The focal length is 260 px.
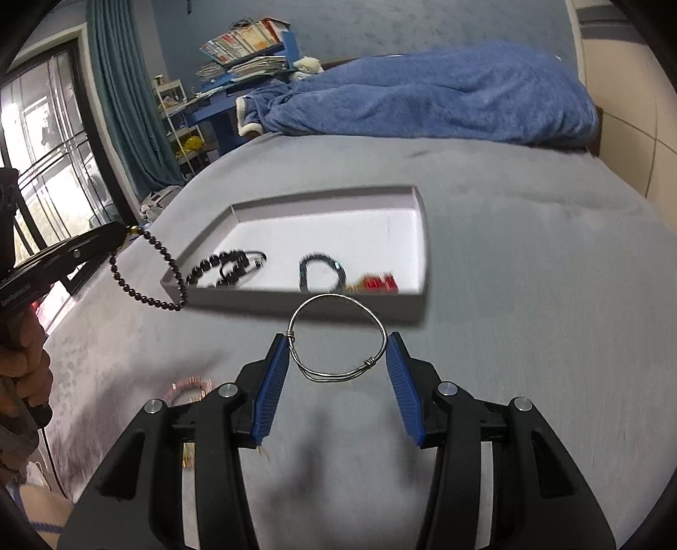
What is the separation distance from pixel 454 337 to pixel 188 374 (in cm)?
23.5

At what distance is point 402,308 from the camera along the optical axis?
19.4cm

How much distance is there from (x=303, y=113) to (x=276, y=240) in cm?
77.4

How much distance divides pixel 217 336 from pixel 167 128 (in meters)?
2.26

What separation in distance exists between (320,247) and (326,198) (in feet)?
0.28

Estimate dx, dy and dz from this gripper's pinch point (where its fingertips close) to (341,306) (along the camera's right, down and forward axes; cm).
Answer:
(0.4, -1.4, 7.8)

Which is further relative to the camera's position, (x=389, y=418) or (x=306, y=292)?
(x=306, y=292)

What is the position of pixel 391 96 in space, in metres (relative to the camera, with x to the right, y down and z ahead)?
(0.191, -0.619, 0.722)

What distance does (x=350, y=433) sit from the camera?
14.9 centimetres

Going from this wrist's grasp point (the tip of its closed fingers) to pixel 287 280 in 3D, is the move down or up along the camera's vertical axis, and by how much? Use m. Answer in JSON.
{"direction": "up", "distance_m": 0.033}

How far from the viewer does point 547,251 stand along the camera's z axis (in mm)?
231

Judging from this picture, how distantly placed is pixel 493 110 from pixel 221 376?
0.95 meters

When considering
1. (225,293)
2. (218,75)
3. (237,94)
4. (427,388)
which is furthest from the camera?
(218,75)

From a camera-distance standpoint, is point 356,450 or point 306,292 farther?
point 306,292

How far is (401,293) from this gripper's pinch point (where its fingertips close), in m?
0.08

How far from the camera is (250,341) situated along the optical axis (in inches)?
8.77

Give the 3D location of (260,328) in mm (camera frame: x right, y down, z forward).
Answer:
(-70, 48, 232)

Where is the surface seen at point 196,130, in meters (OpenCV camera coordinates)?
(-1.226, -1.297, 1.785)

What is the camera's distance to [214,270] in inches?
12.52

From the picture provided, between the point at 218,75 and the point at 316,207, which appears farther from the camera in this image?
the point at 218,75

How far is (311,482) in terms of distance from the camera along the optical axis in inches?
4.96

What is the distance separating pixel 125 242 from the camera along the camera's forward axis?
0.14 metres

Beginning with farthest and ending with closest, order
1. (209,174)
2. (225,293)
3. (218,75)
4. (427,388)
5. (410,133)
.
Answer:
(218,75) > (410,133) > (209,174) > (225,293) > (427,388)

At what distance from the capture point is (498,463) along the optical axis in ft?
0.17

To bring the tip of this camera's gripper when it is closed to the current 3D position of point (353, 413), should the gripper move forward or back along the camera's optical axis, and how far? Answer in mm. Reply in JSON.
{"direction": "forward", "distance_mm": 30}

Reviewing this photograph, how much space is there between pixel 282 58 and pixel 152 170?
4.219ft

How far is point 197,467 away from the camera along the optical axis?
44 millimetres
